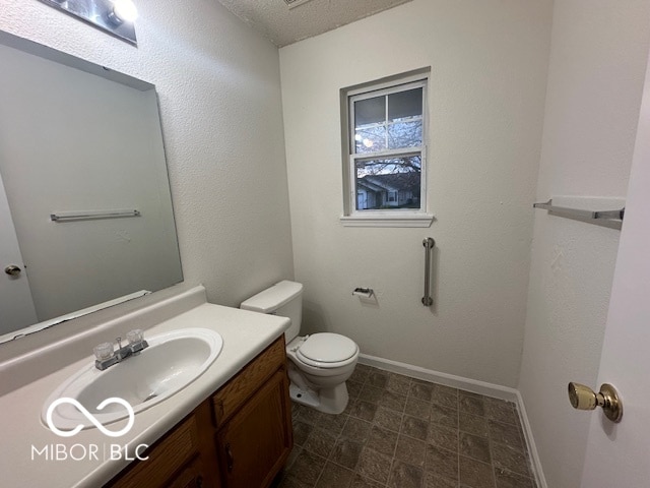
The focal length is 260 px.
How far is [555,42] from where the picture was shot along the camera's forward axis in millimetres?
1214

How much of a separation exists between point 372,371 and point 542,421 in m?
1.06

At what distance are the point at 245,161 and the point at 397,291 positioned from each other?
4.53ft

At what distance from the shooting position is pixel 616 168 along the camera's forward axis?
27.7 inches

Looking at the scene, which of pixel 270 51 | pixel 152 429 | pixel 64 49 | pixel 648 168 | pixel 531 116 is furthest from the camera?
pixel 270 51

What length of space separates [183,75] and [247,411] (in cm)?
156

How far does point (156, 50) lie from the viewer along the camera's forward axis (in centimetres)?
118

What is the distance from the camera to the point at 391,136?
5.97ft

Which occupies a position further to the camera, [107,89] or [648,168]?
[107,89]

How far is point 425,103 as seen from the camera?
1.68m

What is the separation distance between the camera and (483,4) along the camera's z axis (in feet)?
4.47

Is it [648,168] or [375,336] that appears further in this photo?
[375,336]

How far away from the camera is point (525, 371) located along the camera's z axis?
1515mm

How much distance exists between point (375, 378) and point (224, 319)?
4.30ft

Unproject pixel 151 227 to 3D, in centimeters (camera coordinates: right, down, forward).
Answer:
(-81, -8, 120)

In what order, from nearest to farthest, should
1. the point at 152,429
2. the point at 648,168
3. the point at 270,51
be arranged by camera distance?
the point at 648,168
the point at 152,429
the point at 270,51

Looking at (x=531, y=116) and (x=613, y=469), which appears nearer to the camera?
(x=613, y=469)

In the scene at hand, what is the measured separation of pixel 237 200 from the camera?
5.32ft

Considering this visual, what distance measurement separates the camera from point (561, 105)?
43.4 inches

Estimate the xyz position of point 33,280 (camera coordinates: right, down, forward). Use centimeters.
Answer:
(-98, 12, 86)

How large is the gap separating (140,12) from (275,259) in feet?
4.84

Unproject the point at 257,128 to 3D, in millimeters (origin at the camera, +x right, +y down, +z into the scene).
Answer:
(-463, -790, 1764)

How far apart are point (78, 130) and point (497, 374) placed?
253cm
